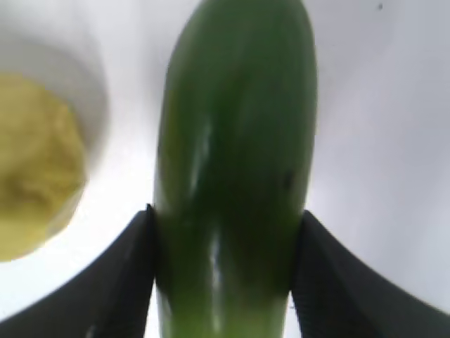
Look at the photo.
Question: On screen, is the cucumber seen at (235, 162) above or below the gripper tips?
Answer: above

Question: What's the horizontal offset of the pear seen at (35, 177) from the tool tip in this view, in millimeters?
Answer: left by 56

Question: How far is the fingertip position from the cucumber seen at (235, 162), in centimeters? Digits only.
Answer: 3.9

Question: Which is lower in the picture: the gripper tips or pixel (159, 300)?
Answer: pixel (159, 300)

